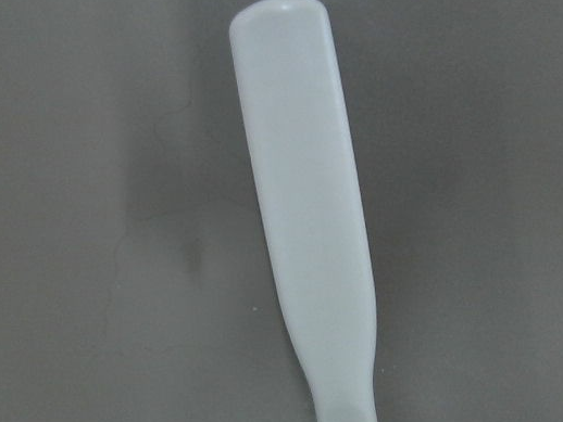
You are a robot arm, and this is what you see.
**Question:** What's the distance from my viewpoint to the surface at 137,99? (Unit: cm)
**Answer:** 24.8 cm or so.

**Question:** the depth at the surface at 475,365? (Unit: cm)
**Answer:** 25.0 cm.

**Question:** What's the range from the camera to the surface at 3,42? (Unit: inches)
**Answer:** I'd estimate 9.8 in.

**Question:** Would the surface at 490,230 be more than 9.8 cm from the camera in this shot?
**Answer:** yep

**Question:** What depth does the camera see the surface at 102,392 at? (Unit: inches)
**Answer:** About 10.5 in.

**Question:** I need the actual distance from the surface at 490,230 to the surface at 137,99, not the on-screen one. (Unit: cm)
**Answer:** Around 18.4 cm.

